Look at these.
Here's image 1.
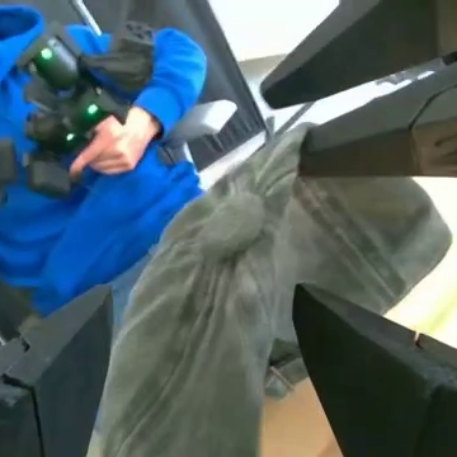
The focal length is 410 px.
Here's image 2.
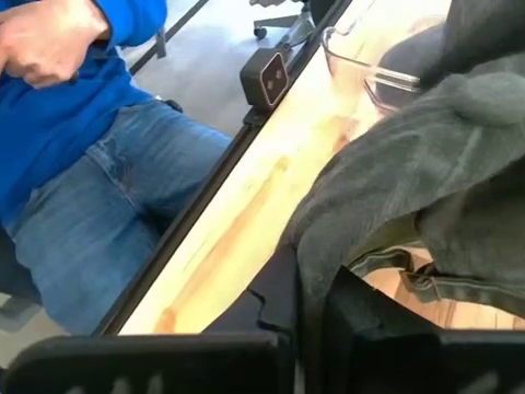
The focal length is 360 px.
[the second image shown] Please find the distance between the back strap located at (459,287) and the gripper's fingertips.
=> 5.6 cm
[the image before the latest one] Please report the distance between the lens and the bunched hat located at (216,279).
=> 10.8 cm
